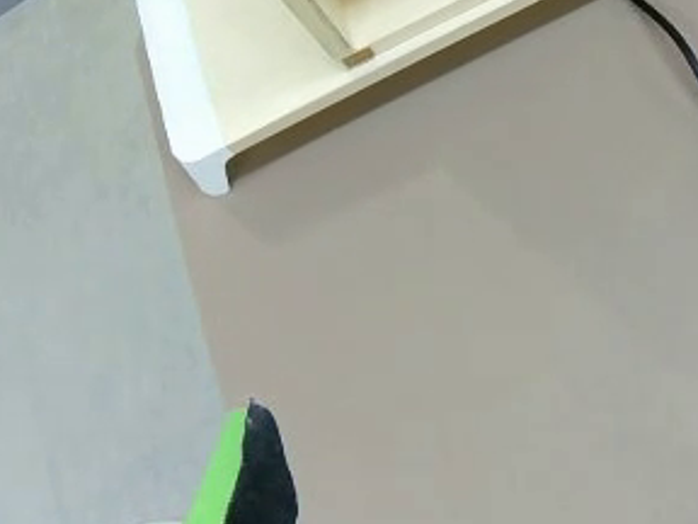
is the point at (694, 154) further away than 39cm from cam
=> Yes.
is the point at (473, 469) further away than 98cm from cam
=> No.
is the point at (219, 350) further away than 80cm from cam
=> No.
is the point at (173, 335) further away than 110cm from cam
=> Yes.
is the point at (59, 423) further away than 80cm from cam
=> Yes.
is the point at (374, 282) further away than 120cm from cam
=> No.
